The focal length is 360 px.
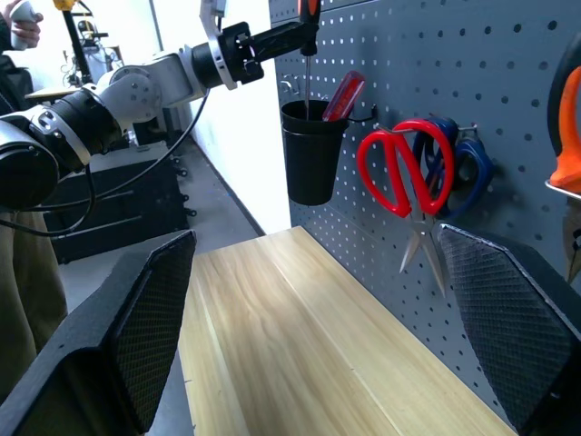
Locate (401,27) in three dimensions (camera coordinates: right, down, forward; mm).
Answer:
(110, -180, 343)

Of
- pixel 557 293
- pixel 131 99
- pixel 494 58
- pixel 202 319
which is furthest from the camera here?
pixel 202 319

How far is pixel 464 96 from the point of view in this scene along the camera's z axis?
11.72 inches

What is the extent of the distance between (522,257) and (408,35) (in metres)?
0.327

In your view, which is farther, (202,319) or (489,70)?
(202,319)

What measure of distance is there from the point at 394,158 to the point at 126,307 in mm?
281

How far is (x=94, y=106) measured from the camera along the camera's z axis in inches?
13.27

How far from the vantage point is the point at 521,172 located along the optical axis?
0.872 ft

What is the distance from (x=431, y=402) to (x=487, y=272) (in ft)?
1.205

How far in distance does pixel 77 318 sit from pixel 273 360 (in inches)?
16.71

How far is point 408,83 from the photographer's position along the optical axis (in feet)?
1.154

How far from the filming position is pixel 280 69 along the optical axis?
0.643m

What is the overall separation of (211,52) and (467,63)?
241 millimetres

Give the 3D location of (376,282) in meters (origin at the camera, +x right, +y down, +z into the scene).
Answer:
(0.130, 0.097, 0.523)

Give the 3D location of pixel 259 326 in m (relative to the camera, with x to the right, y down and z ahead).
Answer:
(-0.040, 0.158, 0.508)

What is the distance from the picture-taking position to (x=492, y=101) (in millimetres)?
275

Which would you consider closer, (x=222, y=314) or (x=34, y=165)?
(x=34, y=165)

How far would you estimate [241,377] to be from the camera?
1.416 ft

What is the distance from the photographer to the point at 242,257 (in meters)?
0.680

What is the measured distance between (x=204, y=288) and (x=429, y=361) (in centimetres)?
36.3

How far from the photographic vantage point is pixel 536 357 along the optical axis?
6.5 centimetres

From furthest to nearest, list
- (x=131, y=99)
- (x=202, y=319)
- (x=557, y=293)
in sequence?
(x=202, y=319)
(x=131, y=99)
(x=557, y=293)
